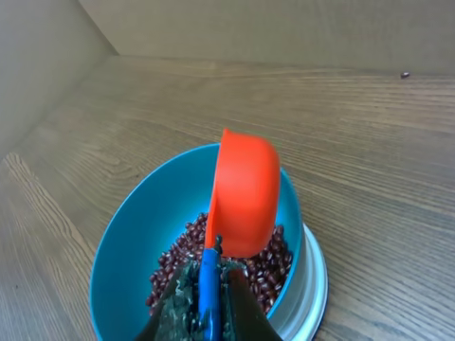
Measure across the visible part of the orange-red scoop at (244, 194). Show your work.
Real span ≈ 3.1 cm
Endpoints: (213, 190), (277, 200)
Span in pixels = √((277 - 213)² + (200 - 190)²) = 65 px
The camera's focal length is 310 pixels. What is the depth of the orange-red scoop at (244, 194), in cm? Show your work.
Distance from the camera = focal length · real span / span in pixels = 310 · 3.1 / 65 = 14.8 cm
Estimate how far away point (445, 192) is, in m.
0.252
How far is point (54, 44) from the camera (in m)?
0.810
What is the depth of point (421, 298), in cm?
21.7
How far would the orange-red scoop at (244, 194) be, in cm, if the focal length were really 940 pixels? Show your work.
Distance from the camera = focal length · real span / span in pixels = 940 · 3.1 / 65 = 44.8 cm
